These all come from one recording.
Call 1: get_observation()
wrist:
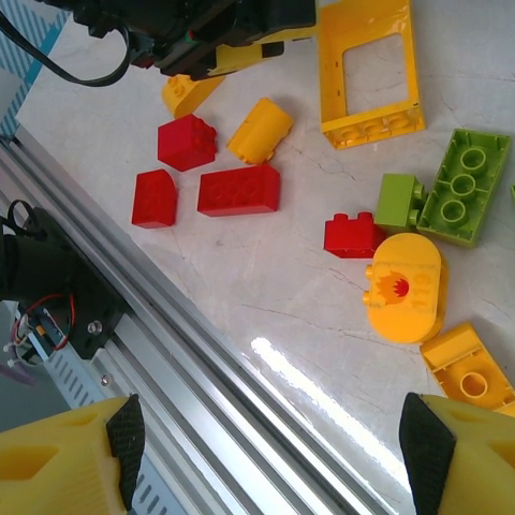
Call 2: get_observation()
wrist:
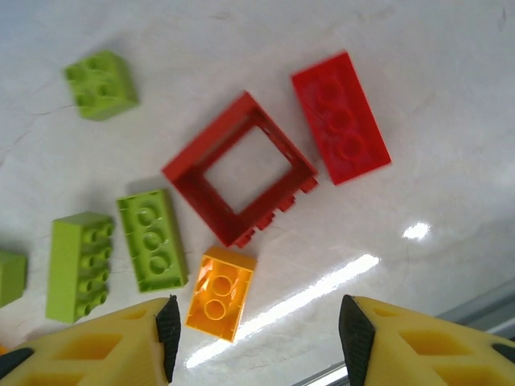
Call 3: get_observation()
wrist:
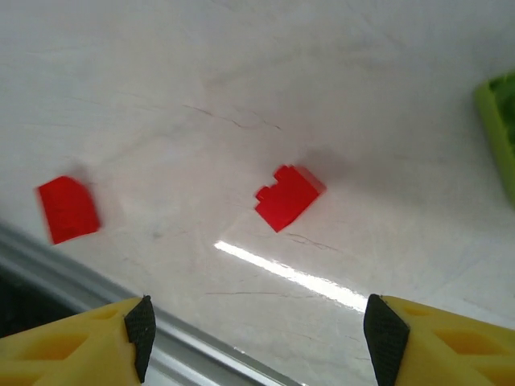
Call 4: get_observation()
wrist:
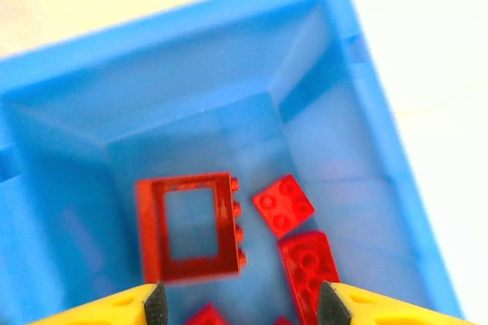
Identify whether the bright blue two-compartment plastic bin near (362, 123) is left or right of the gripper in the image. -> Right.
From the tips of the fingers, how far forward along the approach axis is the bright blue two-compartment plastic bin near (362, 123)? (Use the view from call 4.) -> 6.4 cm.
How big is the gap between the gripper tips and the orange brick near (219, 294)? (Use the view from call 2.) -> 9.9 cm.
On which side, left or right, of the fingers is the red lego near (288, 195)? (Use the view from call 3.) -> Right.
